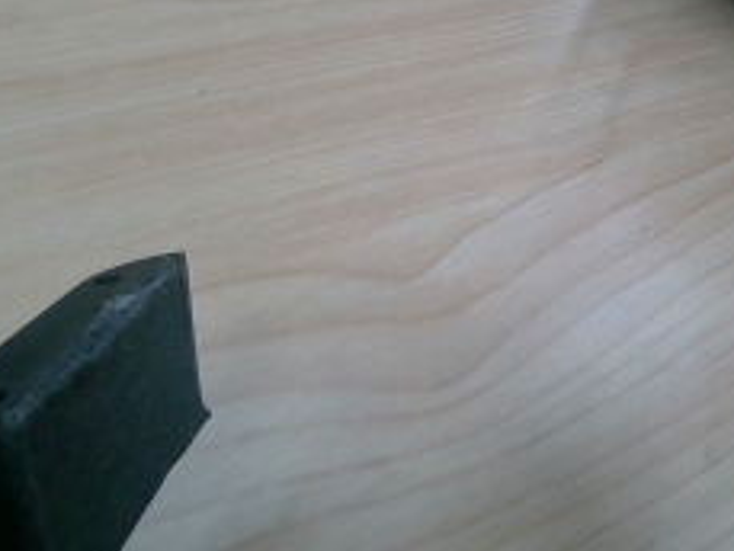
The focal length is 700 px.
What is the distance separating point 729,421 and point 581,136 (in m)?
0.08

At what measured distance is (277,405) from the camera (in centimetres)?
12.9

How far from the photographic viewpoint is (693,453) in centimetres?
12.2

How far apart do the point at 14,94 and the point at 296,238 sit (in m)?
0.08

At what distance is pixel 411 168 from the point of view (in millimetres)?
162

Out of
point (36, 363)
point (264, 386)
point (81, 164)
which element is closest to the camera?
point (36, 363)

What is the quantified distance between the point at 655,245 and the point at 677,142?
0.04 m

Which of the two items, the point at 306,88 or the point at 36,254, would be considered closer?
the point at 36,254

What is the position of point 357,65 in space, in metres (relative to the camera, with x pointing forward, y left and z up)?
(0.182, 0.002, 0.055)

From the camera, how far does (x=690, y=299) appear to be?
0.14 m

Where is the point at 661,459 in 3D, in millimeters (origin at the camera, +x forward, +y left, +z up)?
(122, -54, -34)

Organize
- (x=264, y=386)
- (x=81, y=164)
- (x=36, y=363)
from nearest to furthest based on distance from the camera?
1. (x=36, y=363)
2. (x=264, y=386)
3. (x=81, y=164)

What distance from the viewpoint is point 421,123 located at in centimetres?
17.1

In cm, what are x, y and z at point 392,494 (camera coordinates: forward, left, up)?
(11.9, -0.5, -3.8)

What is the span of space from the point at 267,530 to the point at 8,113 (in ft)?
0.39

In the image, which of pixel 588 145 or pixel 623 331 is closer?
pixel 623 331

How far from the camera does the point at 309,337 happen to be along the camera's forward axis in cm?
13.7

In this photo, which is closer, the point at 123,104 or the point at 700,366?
the point at 700,366

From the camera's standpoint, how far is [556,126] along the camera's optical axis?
0.557 ft

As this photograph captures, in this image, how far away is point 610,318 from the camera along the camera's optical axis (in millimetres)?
139

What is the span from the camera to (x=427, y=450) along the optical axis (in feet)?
0.41

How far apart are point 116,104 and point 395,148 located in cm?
6.9

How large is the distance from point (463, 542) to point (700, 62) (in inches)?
5.78
